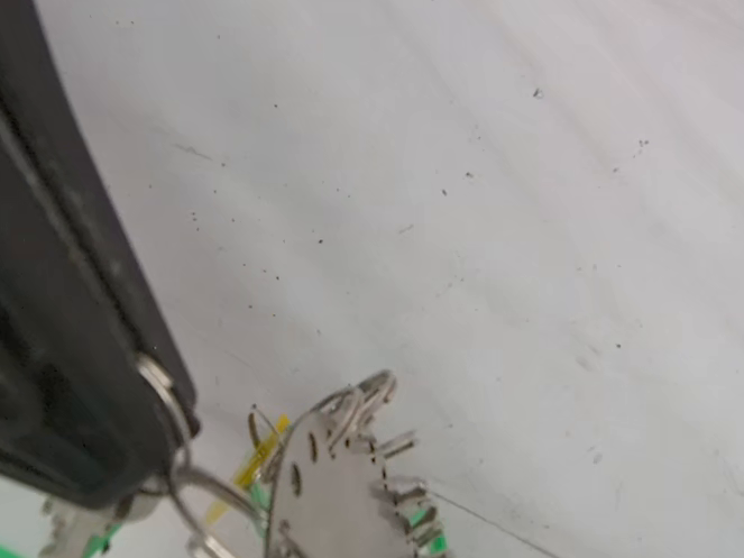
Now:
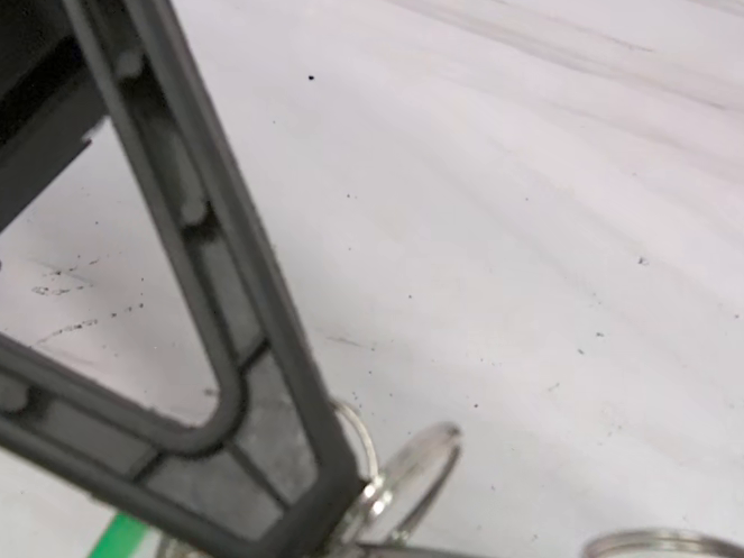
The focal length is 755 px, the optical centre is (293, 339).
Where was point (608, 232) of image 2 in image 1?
[511, 53]
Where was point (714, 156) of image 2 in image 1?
out of view
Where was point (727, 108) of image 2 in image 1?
out of view
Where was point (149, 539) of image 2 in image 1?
moved
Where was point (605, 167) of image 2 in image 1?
out of view
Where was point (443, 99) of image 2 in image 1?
out of view
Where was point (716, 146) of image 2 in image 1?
out of view
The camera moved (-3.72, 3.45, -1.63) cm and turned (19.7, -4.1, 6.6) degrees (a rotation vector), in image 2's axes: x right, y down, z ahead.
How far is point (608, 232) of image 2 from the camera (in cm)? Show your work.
In image 1: (511, 53)
Lens distortion: small, but non-square pixels can throw off triangulation
Depth ≈ 34.8 cm
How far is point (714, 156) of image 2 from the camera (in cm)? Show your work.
In image 1: out of view, so can't triangulate
Depth ≈ 39.3 cm
